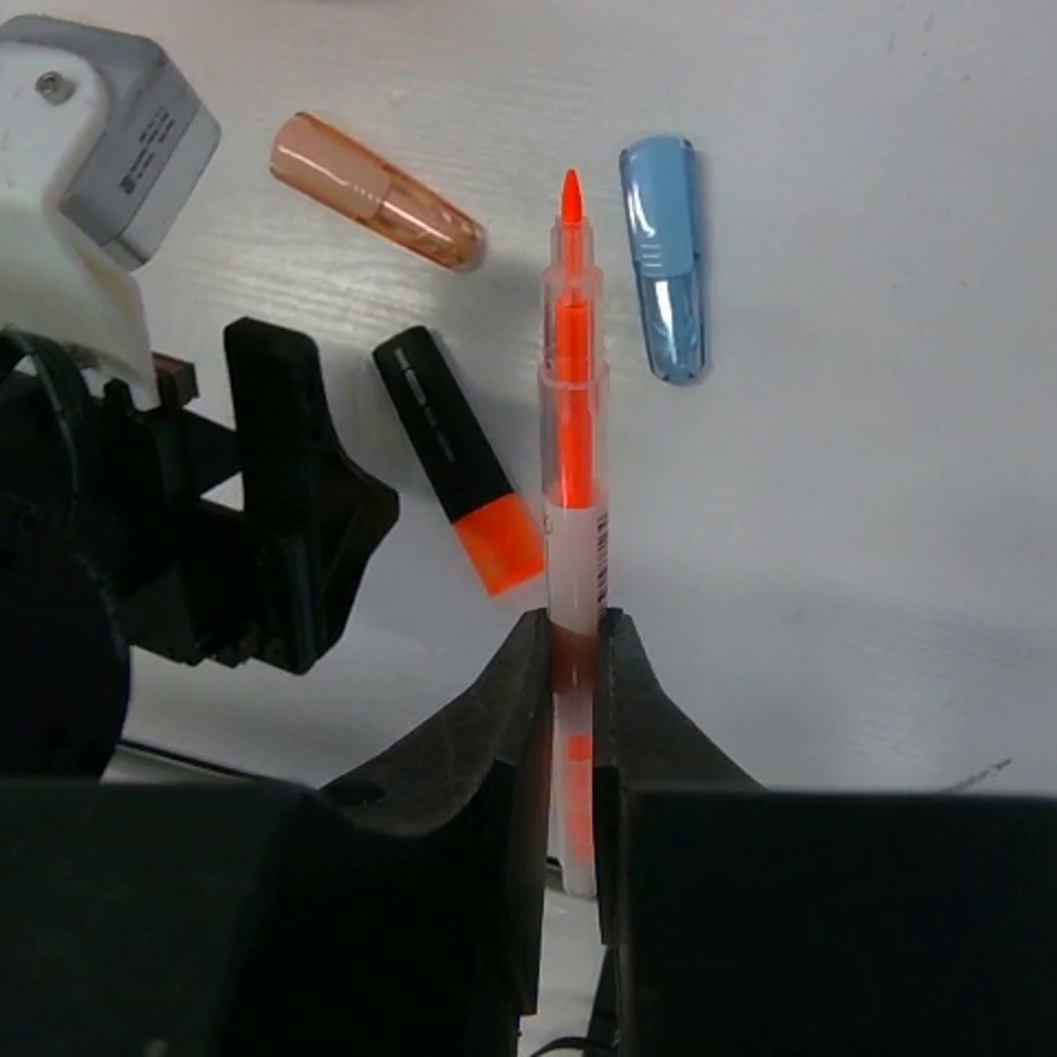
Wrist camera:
(1) Any idea how wide the blue cap is?
A: 1.8 inches
B: 0.9 inches
Solution: B
(2) What is the true 3D distance from the blue cap at x=659, y=181 to the orange pen at x=575, y=373?
A: 4.5 inches
B: 7.9 inches
Solution: B
(3) Roughly how long would you say the blue cap is?
A: 6.0 inches
B: 1.1 inches
C: 1.9 inches
D: 3.4 inches
Solution: D
(4) Do you think the blue cap or the orange pen at x=575, y=373 is closer to the camera?
A: the orange pen
B: the blue cap
Solution: A
